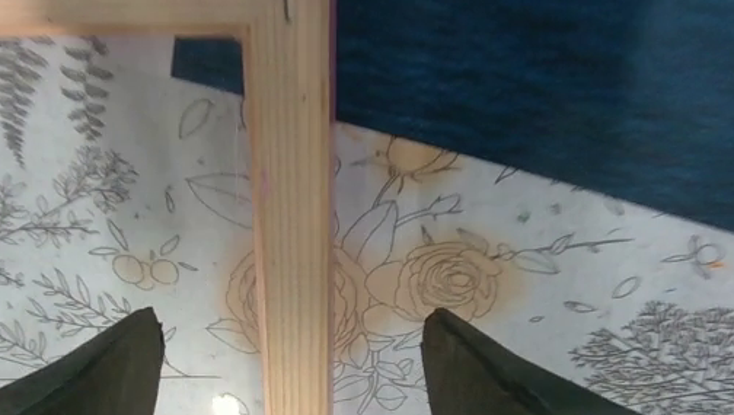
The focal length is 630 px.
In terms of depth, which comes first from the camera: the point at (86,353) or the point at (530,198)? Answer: point at (86,353)
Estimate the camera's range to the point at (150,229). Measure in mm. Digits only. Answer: 165
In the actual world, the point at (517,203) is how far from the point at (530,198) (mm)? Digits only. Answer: 3
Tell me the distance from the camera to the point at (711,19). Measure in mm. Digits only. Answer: 139
